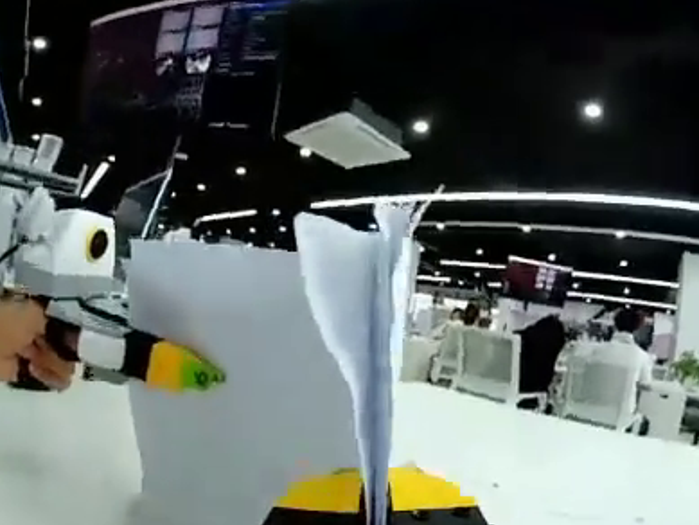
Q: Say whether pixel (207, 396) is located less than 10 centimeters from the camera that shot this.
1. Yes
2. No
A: 2.
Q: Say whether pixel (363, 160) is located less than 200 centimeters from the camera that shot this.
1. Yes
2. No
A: 2.
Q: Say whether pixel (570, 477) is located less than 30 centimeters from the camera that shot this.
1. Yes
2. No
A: 2.
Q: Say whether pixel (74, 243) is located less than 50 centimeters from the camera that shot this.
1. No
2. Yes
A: 2.
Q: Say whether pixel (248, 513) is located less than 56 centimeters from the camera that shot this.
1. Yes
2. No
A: 1.
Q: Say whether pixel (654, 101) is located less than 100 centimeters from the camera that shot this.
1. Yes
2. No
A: 2.
